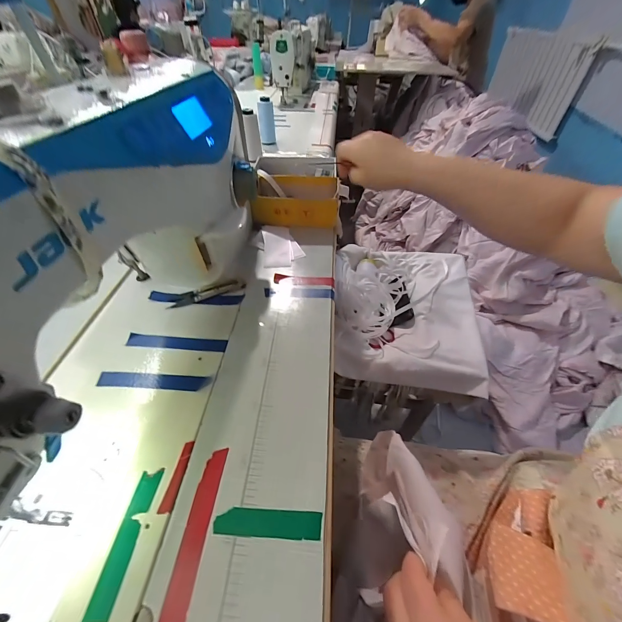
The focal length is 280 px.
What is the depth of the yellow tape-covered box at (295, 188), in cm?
52.8
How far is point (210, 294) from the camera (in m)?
0.378
